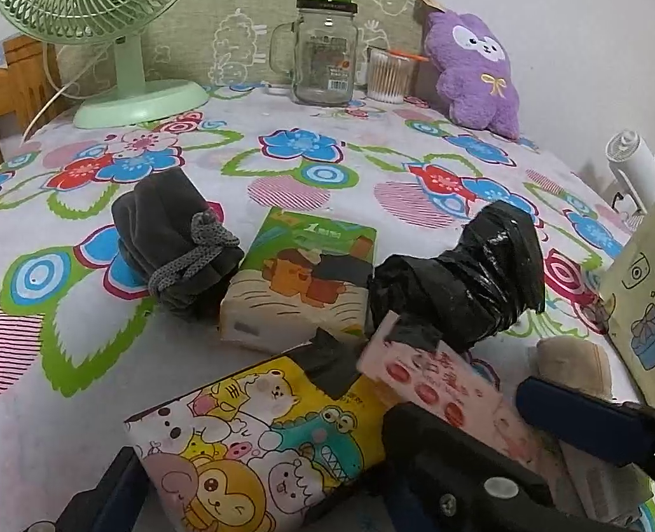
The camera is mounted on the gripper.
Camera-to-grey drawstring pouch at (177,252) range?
13.7 centimeters
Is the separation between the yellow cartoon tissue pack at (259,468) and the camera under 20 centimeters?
yes
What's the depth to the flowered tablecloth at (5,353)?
12.8 centimeters
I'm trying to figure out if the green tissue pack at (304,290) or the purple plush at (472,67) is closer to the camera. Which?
the green tissue pack
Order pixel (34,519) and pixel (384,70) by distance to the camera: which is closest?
pixel (34,519)
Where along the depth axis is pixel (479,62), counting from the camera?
47.5 centimeters
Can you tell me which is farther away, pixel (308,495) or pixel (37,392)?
pixel (37,392)
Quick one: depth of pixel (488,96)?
47.8 centimeters
